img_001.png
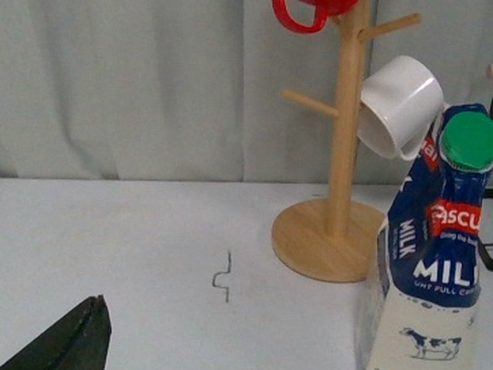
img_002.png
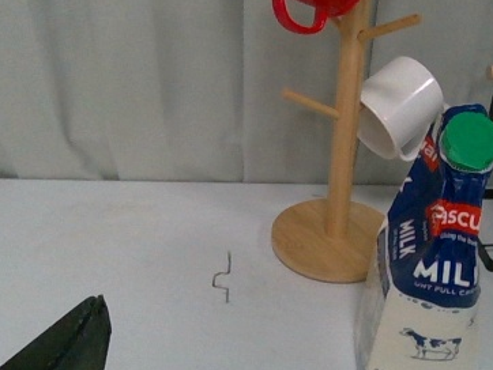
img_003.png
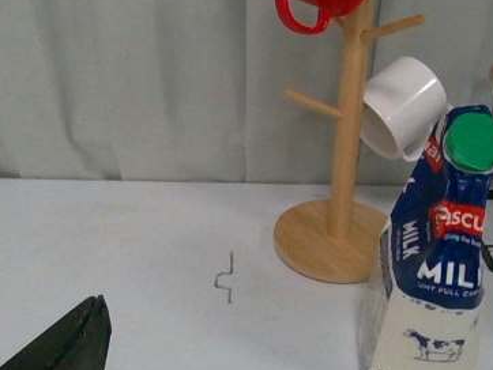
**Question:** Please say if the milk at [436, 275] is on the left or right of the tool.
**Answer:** right

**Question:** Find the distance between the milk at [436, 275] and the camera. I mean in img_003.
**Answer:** 302 mm, roughly.

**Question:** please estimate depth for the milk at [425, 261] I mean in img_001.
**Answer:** That's 305 mm.

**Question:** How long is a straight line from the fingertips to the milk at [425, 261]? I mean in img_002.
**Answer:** Approximately 217 mm.

